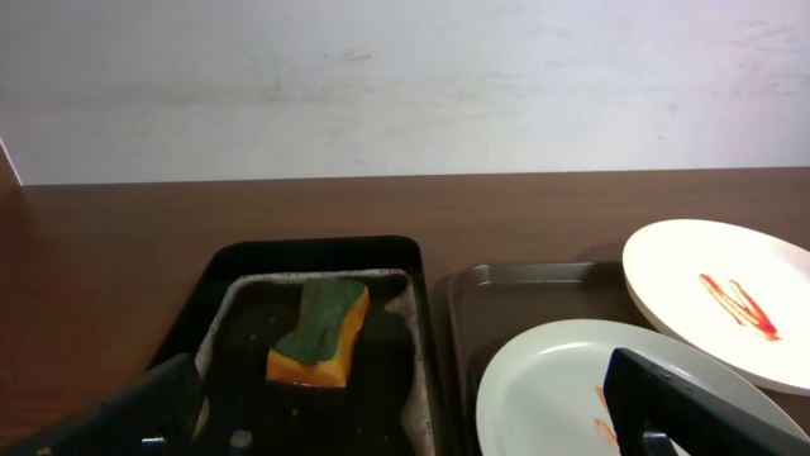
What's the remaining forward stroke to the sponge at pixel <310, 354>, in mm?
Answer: Roughly 146mm.
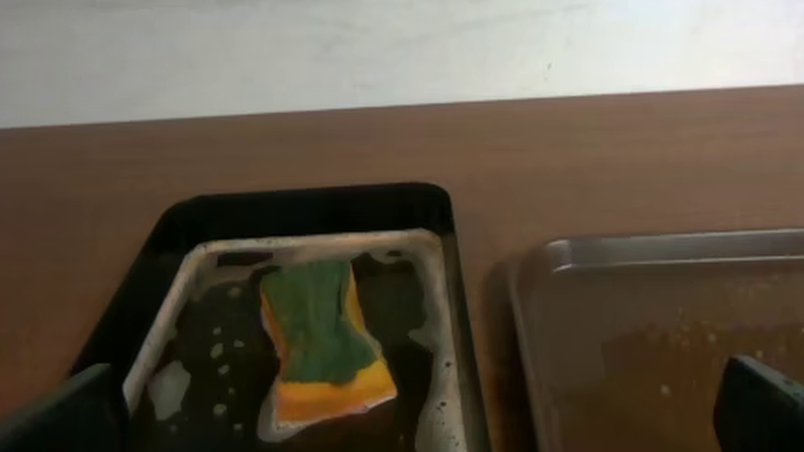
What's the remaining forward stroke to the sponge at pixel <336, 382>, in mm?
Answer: Roughly 155mm.
